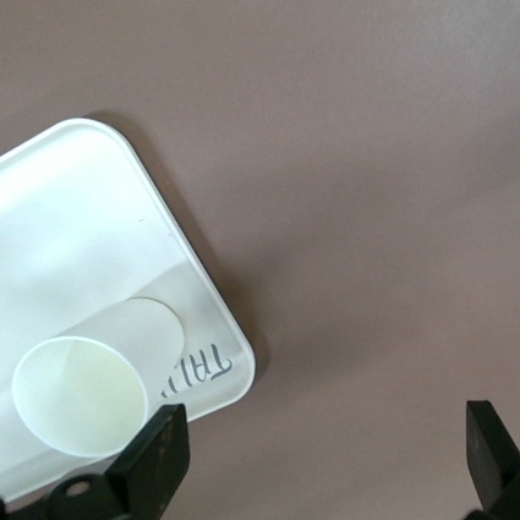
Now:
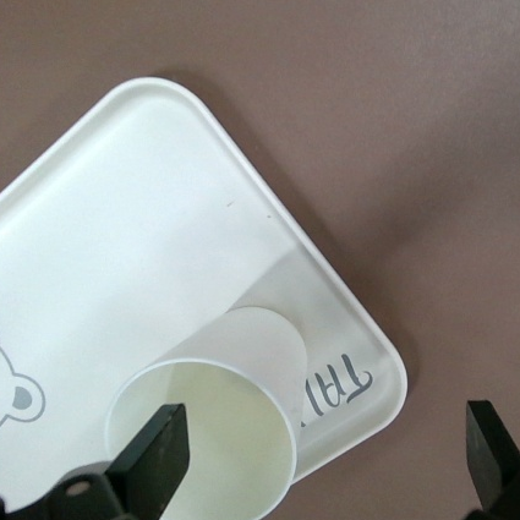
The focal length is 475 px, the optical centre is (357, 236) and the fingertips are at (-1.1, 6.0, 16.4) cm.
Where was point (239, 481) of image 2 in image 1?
[107, 425]
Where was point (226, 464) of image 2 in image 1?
[101, 413]
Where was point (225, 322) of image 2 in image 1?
[120, 309]
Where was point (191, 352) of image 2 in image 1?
[88, 333]
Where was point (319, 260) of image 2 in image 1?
[201, 273]
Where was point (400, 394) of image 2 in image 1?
[248, 380]
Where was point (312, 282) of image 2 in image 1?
[196, 286]
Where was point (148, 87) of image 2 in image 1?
[85, 126]
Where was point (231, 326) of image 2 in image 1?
[124, 313]
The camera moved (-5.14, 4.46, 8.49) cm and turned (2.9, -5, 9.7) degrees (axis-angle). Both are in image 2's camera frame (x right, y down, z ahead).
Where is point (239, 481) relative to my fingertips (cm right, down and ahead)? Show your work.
Same point in image 1: (107, 425)
Lens distortion: small
With the camera's turn undone = (107, 425) rotated by (-2.9, 5, -9.7) degrees = (189, 481)
Disparity in x = 189 - 239 = -50 px
Pixels from centre = 189 - 357 = -168 px
Depth = (focal length · move right - pixels from centre · move ahead) / disparity = (475 · (-5.14) - (-168) · 8.49) / (-50) = (-2441.5 - (-1426.32)) / (-50) = -1015.18 / (-50) = 20.3 cm
Right of the camera = (x - centre x) · depth / focal length = (239 - 357) · 20.3 / 475 = -5.0 cm
Down from the camera = (y - centre y) · depth / focal length = (481 - 236) · 20.3 / 475 = 10.5 cm
Offset = (right, down, depth) - fingertips = (-5.0, 10.5, 20.3) - (-1.1, 6.0, 16.4) = (-3.9, 4.5, 3.9) cm
Would closing now pinch that exact spot? no
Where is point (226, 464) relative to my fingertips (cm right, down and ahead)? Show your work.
Same point in image 1: (101, 413)
Lens distortion: too large to triangulate
Depth by eye ≈ 21.3 cm
Right of the camera = (x - centre x) · depth / focal length = (226 - 357) · 21.3 / 475 = -5.9 cm
Down from the camera = (y - centre y) · depth / focal length = (464 - 236) · 21.3 / 475 = 10.2 cm
Offset = (right, down, depth) - fingertips = (-5.9, 10.2, 21.3) - (-1.1, 6.0, 16.4) = (-4.8, 4.2, 4.9) cm
Would closing now pinch that exact spot? no
